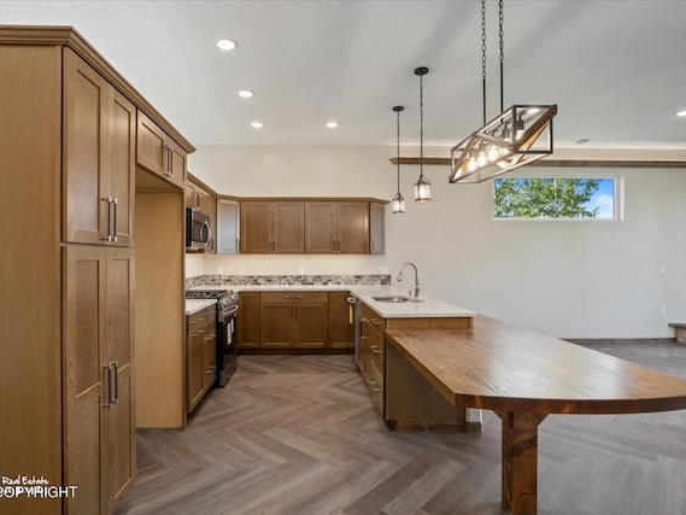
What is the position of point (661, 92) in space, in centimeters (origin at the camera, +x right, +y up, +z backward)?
(330, 172, -400)

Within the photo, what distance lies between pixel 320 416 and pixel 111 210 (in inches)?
90.6

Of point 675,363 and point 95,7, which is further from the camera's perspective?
point 675,363

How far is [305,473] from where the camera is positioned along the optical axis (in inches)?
91.6

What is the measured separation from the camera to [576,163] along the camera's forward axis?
5.88 m

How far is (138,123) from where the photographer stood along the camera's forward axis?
2.01 metres

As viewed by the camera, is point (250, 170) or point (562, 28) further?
point (250, 170)

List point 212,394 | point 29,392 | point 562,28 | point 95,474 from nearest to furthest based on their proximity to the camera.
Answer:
point 29,392
point 95,474
point 562,28
point 212,394

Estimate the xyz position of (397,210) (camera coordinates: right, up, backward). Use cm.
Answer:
(59, 51, -411)

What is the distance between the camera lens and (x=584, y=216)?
6042 millimetres

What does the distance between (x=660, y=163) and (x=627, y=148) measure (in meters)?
0.52

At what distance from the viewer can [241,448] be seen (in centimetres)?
260

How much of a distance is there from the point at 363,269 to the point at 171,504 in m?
4.12

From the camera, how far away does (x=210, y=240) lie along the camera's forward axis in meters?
4.45

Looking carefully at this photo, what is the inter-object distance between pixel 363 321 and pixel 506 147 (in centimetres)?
246

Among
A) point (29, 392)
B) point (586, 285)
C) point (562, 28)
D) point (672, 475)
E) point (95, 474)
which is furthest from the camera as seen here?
point (586, 285)

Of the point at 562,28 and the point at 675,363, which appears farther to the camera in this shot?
the point at 675,363

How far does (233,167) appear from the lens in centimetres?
558

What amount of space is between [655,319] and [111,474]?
24.2 ft

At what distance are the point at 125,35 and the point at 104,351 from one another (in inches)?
94.7

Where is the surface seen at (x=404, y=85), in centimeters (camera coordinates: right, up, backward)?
(59, 169, -367)

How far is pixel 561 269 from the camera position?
5.96 metres

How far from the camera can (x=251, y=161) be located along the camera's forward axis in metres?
5.61
